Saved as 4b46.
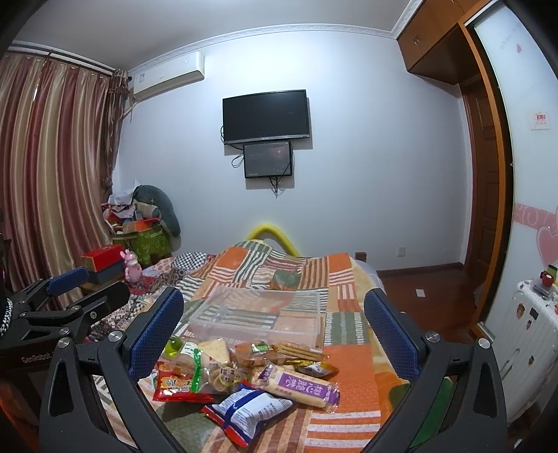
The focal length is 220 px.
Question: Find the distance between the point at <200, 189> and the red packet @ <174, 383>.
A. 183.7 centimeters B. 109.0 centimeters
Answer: A.

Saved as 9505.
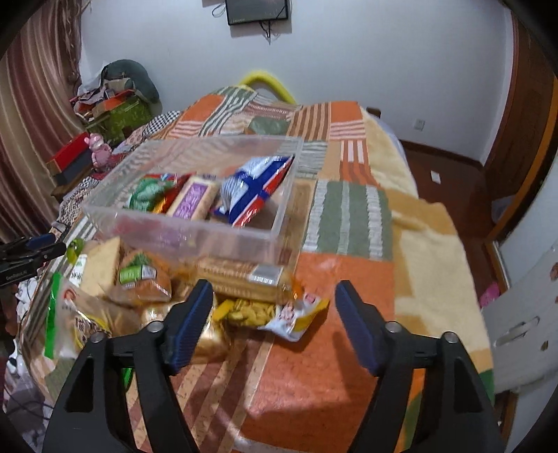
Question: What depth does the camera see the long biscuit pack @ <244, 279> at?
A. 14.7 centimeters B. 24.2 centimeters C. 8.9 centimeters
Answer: A.

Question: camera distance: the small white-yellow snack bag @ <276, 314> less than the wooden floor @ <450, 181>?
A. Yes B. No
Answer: A.

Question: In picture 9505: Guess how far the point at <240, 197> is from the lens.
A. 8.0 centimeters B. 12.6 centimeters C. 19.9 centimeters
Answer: C.

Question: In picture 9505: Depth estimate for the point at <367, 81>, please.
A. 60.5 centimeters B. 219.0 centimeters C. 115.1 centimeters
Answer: C.

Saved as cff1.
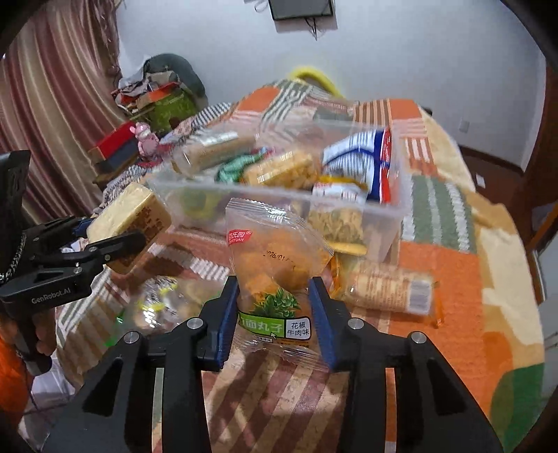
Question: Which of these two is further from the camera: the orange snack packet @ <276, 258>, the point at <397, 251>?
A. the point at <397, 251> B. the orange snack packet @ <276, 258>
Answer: A.

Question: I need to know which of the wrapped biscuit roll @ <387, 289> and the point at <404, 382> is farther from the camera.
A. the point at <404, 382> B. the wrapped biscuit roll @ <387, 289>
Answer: B.

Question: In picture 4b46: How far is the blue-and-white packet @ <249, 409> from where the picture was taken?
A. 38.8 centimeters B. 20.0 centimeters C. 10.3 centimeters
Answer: B.

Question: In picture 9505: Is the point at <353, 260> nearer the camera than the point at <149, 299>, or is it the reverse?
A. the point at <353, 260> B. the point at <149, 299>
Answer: B.

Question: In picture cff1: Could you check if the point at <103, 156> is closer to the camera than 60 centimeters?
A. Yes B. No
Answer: B.

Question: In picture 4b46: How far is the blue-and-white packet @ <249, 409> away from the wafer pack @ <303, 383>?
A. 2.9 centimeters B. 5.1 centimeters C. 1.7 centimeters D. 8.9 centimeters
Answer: D.

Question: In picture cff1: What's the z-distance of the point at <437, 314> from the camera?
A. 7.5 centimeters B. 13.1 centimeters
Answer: B.

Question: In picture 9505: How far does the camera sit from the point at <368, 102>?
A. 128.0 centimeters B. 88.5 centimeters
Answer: A.

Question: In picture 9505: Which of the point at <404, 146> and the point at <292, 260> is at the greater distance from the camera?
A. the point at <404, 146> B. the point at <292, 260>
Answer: A.

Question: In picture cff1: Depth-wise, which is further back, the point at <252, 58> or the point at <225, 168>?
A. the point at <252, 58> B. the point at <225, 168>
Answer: A.

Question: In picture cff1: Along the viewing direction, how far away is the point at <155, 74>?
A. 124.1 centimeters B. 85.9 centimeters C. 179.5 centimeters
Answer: A.

